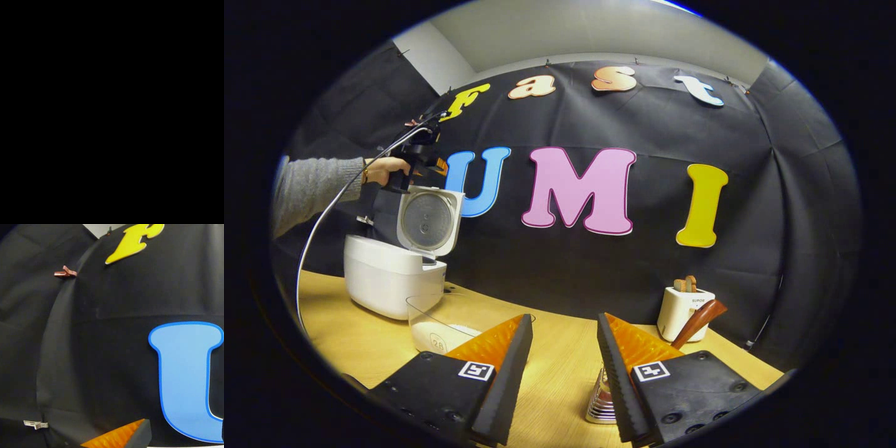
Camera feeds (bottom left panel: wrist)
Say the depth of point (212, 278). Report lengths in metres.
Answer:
0.256
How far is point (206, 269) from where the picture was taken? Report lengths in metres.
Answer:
0.274
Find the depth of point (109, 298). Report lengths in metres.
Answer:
0.466
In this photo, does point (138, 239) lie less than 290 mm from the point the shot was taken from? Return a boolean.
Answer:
False
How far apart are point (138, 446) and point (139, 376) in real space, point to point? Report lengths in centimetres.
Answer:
24.7
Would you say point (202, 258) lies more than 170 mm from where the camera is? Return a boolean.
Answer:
True
